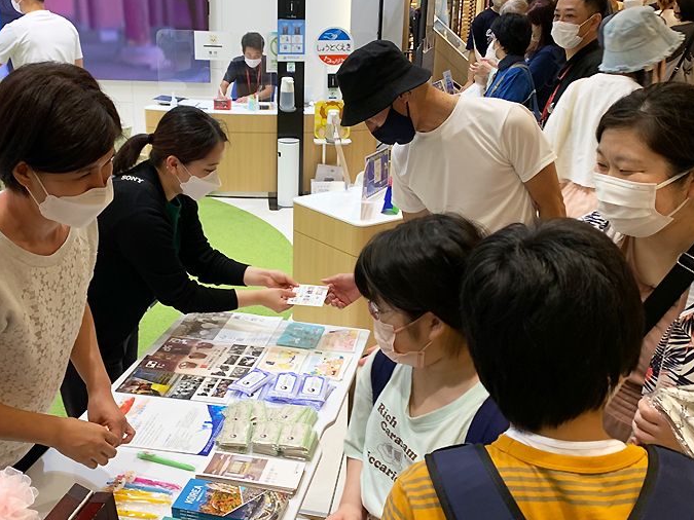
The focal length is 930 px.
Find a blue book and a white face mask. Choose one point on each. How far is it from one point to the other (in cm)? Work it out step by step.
Blue book: pixel (230, 506), depth: about 160.4 cm
White face mask: pixel (632, 205), depth: about 170.8 cm
Offset across the image: about 89.5 cm
Depth offset = 170.8 - 160.4 = 10.4 cm
Distance = sqrt(offset across the image^2 + depth offset^2) = sqrt(89.5^2 + 10.4^2) = 90.1 cm
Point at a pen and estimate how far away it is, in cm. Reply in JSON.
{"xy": [165, 461], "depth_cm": 175.3}
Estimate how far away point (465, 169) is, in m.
2.239
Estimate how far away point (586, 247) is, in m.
1.145
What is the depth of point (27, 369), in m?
1.645
